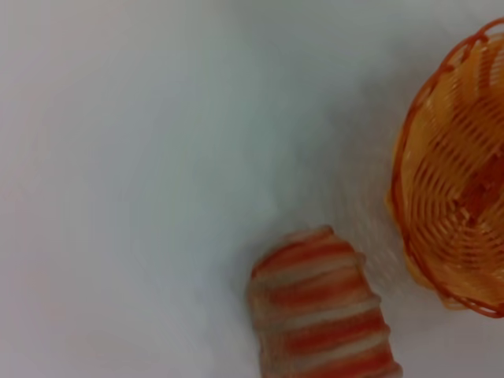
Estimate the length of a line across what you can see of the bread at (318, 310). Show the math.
Real size ≈ 6.2 cm
Edges: (252, 323), (379, 299)
Size in the image = sqrt((379 - 252)^2 + (323 - 299)^2) = 129 px
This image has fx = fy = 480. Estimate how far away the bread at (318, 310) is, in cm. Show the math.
Depth = focal length * real size / size in the image = 480 * 6.2 / 129 = 23.1 cm
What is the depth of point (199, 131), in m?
0.263
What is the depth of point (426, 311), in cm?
26.2
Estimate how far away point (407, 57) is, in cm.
29.9
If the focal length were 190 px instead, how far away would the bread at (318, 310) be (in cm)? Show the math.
Depth = focal length * real size / size in the image = 190 * 6.2 / 129 = 9.1 cm
